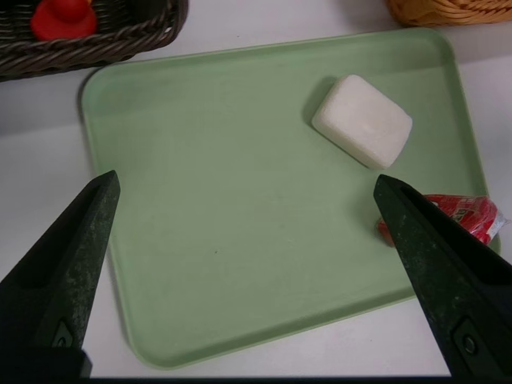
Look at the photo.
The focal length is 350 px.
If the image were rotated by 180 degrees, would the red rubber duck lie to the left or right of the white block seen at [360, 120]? right
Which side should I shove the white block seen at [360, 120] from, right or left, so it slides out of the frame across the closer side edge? left
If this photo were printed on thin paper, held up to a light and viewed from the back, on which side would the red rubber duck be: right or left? right
